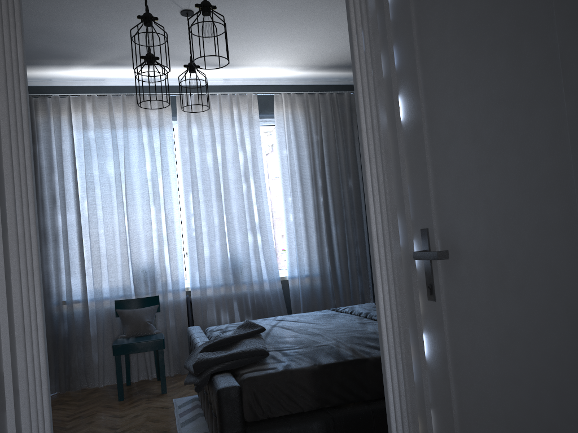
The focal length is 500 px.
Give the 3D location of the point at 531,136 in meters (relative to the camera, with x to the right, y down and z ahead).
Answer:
(0.50, -0.18, 1.04)

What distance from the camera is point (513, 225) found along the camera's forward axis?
1.11 meters

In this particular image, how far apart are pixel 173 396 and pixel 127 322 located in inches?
31.7

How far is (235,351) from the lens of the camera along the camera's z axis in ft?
8.47

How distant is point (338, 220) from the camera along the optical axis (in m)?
5.39

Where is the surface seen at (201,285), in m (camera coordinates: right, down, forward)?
(-0.86, 0.60, 4.95)

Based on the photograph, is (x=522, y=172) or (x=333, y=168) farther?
(x=333, y=168)

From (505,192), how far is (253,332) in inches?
79.9

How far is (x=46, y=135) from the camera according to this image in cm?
471

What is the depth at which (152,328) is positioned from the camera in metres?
4.52

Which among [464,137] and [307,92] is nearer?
[464,137]

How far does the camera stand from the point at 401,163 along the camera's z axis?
1.52 m

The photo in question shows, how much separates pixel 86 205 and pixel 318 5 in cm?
277

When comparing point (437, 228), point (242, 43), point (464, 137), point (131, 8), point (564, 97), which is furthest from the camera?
point (242, 43)

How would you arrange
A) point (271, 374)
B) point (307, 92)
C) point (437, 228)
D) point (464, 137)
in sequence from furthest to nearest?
point (307, 92) → point (271, 374) → point (437, 228) → point (464, 137)

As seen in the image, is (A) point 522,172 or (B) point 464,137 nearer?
(A) point 522,172

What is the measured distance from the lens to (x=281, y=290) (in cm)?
518

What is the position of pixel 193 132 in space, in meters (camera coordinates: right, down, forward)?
(-0.97, -0.93, 5.07)

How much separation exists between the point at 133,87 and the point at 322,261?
2.67 metres

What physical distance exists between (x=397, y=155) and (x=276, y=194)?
13.7 feet

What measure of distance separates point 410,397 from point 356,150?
167 inches

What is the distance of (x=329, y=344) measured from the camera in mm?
2752

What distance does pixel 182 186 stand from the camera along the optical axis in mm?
5019
